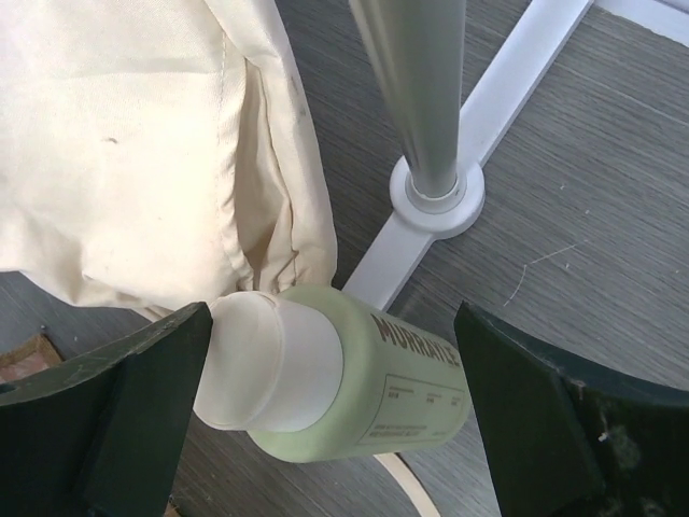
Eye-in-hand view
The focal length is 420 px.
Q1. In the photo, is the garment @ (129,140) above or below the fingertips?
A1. above

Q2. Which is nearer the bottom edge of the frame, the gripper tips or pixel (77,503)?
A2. pixel (77,503)

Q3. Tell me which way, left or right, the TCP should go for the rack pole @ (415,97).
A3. right

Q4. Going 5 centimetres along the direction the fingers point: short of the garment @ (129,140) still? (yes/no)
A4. yes

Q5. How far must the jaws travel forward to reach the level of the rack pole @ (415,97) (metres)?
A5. 0.023 metres

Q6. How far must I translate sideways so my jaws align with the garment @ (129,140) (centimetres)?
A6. left by 8.4 centimetres

